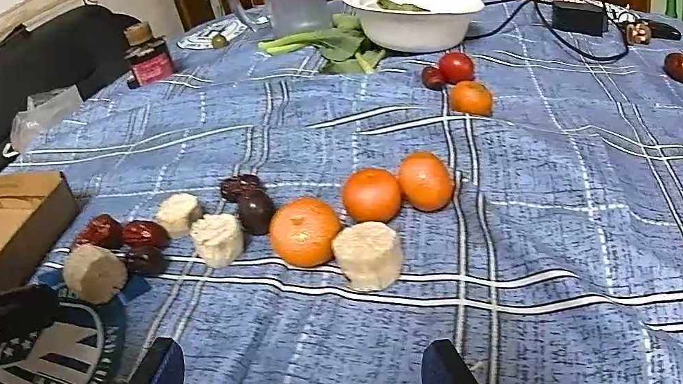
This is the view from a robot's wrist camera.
1. Toward the wrinkled dark fruit located at <140, 231>: must the white bowl located at <439, 28> shift left or right in the frame?
left
2. Is the width of the orange fruit located at <305, 227> larger than 0.02 m? Write 1 for yes and 0 for no.
1
3. When the white bowl located at <439, 28> is moved to the orange fruit located at <305, 227>, does it go right or left in the photo?
left
4. is the white bowl located at <439, 28> farther from the camera than the round cloth logo or closer? one word please
farther
5. For the white bowl located at <439, 28> to end up at the round cloth logo, does it shift right or left?
left
6. Relative to the photo, should the white bowl located at <439, 28> be pushed down or up so it arrives at the orange fruit located at <305, 227>?
down
7. Is the orange fruit located at <305, 227> supposed to come closer to the camera or go farther from the camera to get to the white bowl located at <439, 28>?
farther
8. Relative to the photo, should the orange fruit located at <305, 227> be pushed down or up so it arrives at the round cloth logo?
down
